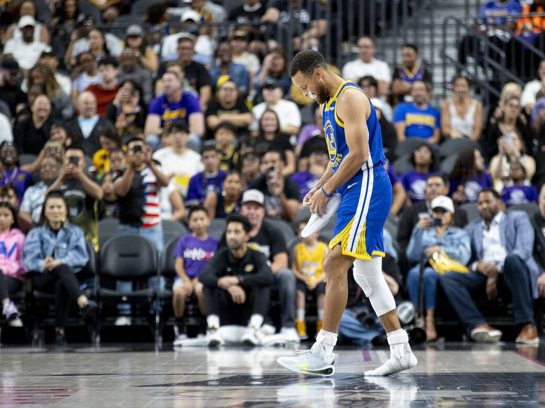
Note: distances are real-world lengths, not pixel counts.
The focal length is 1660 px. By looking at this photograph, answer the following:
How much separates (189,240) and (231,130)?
3.81 meters

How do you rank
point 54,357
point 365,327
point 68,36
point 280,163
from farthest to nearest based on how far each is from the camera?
point 68,36 → point 280,163 → point 365,327 → point 54,357

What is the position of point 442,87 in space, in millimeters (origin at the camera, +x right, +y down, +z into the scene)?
(2813, -1926, 27562)

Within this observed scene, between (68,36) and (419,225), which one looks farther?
(68,36)

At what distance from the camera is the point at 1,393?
387 inches

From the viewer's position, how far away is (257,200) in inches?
730

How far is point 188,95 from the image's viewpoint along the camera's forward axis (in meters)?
23.7

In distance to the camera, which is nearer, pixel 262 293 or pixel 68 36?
pixel 262 293

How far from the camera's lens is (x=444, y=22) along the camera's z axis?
26.2 metres

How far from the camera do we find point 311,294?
59.7ft

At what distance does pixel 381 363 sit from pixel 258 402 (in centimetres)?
405

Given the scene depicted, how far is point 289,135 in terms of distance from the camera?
2374cm

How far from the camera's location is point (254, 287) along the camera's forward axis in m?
17.3

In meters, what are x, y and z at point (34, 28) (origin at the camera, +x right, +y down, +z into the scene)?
(-4.11, -3.02, 28.62)

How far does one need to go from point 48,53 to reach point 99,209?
6.41 m

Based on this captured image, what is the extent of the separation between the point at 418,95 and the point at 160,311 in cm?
658

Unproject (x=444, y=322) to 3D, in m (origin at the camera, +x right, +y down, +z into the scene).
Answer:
(1.87, 1.29, 18.06)

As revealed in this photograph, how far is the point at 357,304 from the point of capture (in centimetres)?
1768

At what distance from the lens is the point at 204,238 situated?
18.5 meters

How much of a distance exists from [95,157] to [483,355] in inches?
367

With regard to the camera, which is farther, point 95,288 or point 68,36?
point 68,36

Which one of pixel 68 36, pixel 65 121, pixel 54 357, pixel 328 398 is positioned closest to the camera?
pixel 328 398

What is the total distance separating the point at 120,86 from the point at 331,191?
1452 centimetres
